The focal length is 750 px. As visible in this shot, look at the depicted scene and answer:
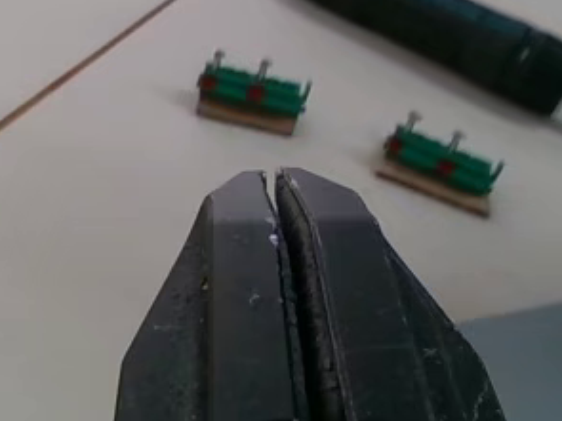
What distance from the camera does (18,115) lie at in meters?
0.292

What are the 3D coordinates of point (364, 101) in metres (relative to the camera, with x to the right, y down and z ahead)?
(0.040, -0.053, 0.367)

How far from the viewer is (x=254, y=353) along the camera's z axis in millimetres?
65

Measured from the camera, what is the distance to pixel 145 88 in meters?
0.328

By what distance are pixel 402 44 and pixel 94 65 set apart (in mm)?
172

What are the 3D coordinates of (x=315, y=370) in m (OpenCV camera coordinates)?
(0.003, 0.013, 0.066)

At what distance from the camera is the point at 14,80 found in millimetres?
307

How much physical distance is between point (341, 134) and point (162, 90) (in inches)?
3.27

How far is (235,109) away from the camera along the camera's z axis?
31.9 cm

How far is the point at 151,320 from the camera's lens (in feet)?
0.232

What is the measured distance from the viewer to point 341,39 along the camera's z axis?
0.404m

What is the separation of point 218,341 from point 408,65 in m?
0.357

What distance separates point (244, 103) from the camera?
0.319 m

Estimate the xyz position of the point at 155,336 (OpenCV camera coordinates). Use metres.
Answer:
(-0.011, 0.011, 0.068)

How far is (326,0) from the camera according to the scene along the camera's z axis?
16.14 inches
